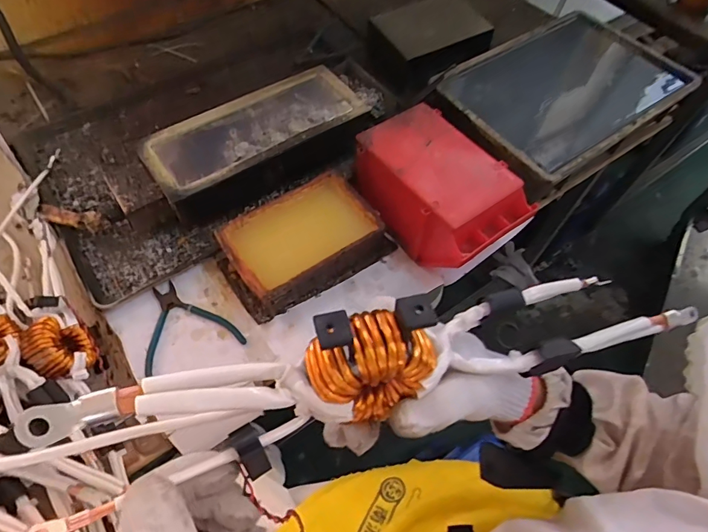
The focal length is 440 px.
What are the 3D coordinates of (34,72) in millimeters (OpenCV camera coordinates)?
(-589, -356, 806)

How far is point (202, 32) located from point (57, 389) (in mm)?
818

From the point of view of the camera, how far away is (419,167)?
23.48 inches

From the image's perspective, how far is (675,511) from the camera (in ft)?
0.783

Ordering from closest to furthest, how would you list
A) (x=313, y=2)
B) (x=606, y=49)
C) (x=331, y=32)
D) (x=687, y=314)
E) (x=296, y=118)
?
(x=687, y=314)
(x=296, y=118)
(x=331, y=32)
(x=313, y=2)
(x=606, y=49)

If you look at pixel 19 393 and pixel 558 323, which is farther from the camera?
pixel 558 323

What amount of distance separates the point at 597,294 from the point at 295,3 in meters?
1.431

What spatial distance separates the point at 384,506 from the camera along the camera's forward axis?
1.616 feet

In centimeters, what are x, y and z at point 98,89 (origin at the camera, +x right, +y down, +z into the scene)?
(-48.7, -33.6, 83.2)

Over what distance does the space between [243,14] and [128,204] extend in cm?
64.4

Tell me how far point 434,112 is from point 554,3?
0.957 m

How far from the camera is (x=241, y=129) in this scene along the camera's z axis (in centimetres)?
67.0

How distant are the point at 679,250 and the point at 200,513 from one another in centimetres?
186.5

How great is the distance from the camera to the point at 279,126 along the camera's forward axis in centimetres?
67.7

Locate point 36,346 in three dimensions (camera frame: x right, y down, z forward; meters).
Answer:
(-0.364, 0.092, 0.500)

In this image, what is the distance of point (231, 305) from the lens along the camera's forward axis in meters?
0.604

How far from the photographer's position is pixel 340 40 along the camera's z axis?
89.2 cm

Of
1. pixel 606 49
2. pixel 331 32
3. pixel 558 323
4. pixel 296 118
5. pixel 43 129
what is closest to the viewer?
pixel 296 118

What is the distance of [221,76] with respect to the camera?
86.0 centimetres

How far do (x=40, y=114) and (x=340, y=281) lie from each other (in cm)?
65.5

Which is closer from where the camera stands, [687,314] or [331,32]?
[687,314]

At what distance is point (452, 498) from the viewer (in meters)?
0.454

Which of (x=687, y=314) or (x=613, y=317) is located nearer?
(x=687, y=314)
